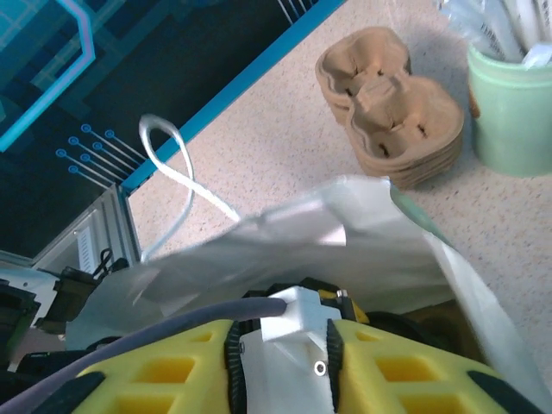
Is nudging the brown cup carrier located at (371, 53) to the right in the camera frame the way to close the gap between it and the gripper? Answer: no
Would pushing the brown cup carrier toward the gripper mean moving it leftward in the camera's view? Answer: yes
